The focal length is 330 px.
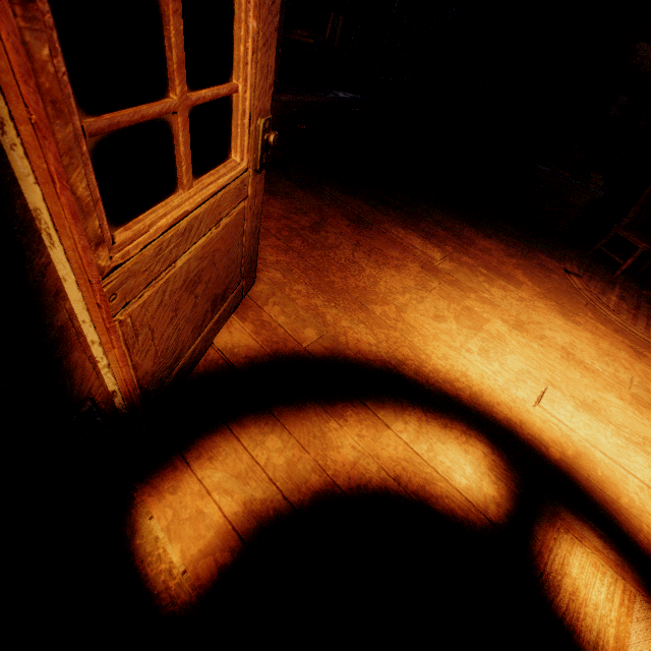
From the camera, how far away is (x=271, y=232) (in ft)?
10.5

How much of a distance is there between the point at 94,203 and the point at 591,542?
8.68ft

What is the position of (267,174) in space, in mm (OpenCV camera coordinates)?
(-742, -1916, 4129)

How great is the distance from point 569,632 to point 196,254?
235 cm

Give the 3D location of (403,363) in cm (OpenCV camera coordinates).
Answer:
(57, 28, 237)

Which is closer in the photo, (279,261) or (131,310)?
(131,310)

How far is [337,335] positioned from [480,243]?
276 cm

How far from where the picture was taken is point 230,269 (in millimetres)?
1985

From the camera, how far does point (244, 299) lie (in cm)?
246

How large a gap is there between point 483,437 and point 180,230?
2077mm

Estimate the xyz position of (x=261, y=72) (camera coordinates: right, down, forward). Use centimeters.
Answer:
(-30, -119, 154)

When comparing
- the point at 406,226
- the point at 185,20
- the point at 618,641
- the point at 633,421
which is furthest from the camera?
the point at 185,20

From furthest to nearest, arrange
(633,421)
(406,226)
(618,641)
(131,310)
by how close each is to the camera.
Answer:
(406,226) > (633,421) > (618,641) > (131,310)

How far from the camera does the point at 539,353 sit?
9.22ft

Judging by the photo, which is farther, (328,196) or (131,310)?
(328,196)

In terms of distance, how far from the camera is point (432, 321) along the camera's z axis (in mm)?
2785

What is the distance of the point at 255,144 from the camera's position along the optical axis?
174 cm

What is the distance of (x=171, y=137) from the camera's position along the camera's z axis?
3.75 ft

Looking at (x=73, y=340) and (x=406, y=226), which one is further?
(x=406, y=226)

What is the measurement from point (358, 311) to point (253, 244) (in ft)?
3.20

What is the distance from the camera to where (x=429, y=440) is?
1.97 meters

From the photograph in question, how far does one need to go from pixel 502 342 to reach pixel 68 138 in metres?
3.01

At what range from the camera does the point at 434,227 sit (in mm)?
4148
